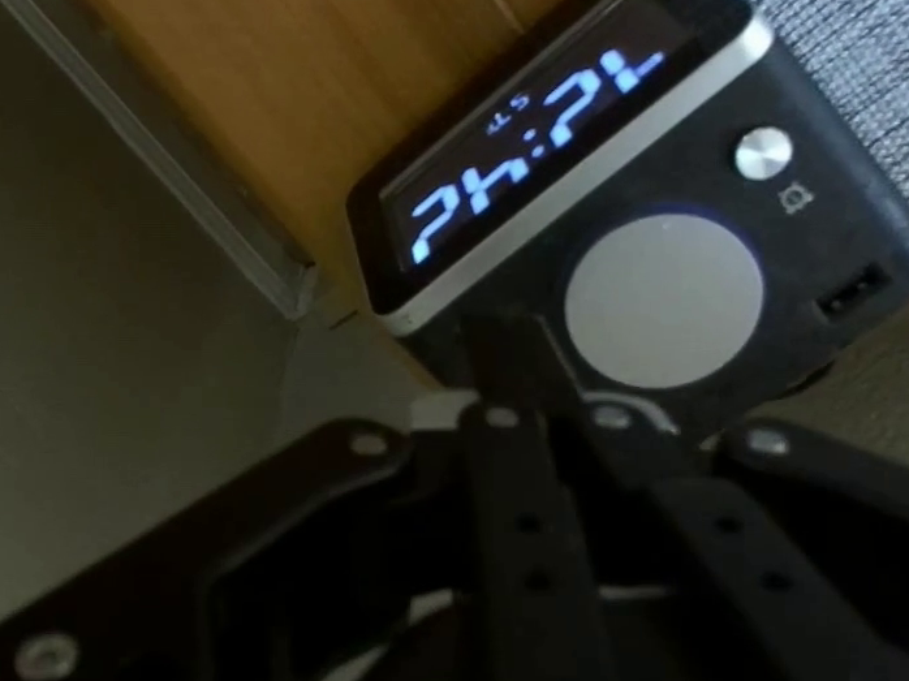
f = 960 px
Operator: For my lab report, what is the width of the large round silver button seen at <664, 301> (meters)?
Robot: 0.039 meters
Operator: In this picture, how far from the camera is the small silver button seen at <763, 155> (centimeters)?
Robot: 18.4 centimeters
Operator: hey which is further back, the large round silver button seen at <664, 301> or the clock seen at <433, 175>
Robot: the clock
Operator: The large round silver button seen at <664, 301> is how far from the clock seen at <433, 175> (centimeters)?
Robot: 6.6 centimeters
